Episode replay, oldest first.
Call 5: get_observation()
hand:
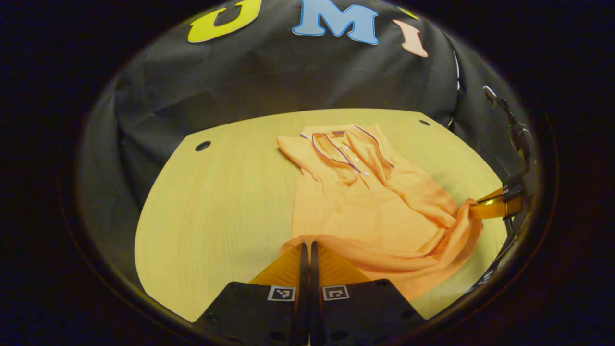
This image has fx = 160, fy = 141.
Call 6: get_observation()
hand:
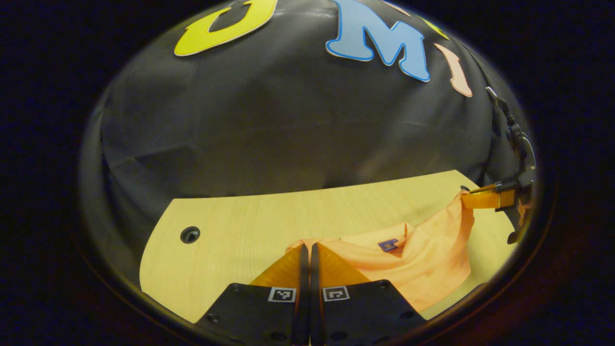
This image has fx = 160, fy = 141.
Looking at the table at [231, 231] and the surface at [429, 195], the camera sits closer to the table at [231, 231].
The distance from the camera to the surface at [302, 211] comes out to 329 mm.
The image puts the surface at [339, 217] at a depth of 309 mm.
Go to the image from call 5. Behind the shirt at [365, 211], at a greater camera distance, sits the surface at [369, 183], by 38 mm.
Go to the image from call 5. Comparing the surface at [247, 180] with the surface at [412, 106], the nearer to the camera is the surface at [247, 180].
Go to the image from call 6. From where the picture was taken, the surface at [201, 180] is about 327 mm away.
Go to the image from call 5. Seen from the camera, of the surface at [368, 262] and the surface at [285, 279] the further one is the surface at [368, 262].
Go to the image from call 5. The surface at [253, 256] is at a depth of 176 mm.
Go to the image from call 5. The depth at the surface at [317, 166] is 297 mm.
